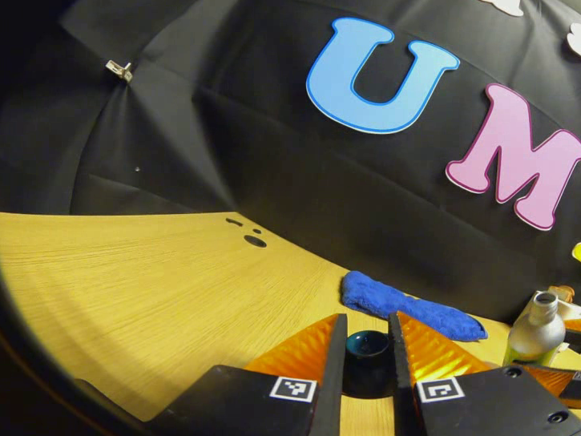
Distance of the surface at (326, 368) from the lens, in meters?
approximately 0.09 meters
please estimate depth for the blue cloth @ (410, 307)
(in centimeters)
approximately 47 centimeters
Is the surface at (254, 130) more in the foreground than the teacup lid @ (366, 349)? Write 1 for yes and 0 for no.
0
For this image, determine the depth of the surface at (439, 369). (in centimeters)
approximately 7 centimeters
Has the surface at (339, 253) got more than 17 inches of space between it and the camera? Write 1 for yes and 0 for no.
1
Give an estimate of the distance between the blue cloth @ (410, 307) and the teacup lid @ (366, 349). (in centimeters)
approximately 43 centimeters
